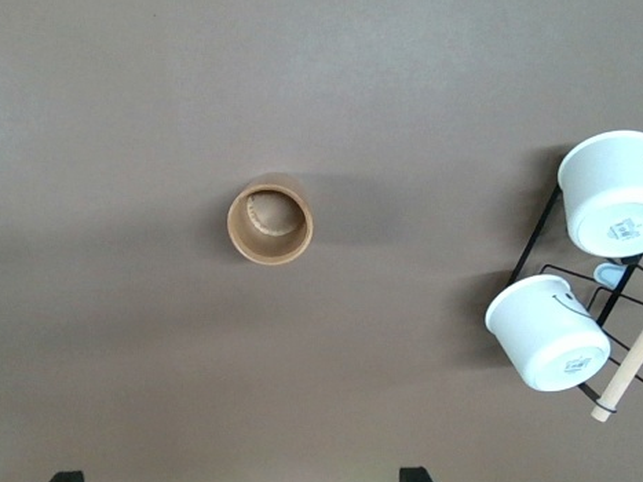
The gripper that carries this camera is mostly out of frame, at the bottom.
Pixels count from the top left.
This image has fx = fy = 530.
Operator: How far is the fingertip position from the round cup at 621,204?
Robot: 448 millimeters
